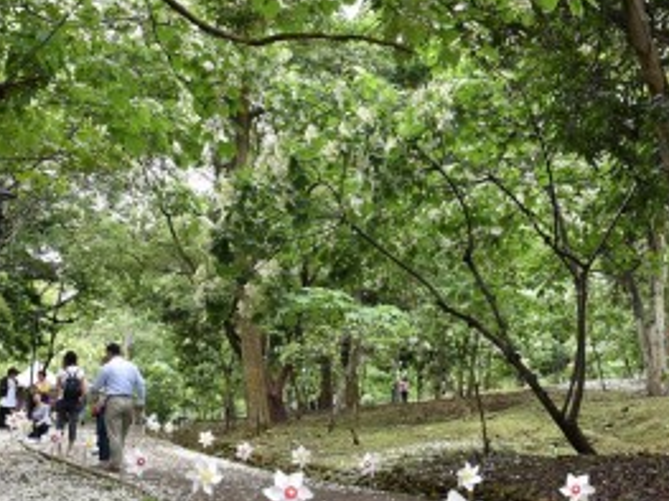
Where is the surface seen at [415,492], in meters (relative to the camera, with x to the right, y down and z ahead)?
(0.99, 2.95, 11.30)

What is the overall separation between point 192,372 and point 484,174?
19.9 meters

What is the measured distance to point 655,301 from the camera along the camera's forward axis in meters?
19.1

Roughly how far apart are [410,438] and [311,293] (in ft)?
16.3

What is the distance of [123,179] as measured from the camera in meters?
22.8

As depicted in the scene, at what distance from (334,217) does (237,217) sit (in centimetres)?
119

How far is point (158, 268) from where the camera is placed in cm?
2383

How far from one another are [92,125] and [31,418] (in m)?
17.2

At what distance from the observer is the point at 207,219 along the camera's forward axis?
19956mm

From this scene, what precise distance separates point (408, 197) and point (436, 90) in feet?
4.32

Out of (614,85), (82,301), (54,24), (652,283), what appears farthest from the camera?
(82,301)

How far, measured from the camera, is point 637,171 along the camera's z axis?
10857mm

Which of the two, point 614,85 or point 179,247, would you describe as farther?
point 179,247

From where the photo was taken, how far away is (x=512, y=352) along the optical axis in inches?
437

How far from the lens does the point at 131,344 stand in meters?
32.5

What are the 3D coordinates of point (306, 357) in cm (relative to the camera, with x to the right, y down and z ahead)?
(-62, 243, 2121)

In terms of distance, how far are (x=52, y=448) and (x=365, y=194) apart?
35.4 ft

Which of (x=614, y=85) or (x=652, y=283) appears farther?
(x=652, y=283)

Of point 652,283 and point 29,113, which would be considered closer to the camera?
point 29,113

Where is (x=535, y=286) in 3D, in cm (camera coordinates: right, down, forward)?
(405, 73, 1884)

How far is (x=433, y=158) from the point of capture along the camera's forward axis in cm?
1148

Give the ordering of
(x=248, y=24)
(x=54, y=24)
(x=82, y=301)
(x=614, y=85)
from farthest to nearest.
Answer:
(x=82, y=301) > (x=614, y=85) > (x=248, y=24) > (x=54, y=24)

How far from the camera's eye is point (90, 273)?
82.4ft
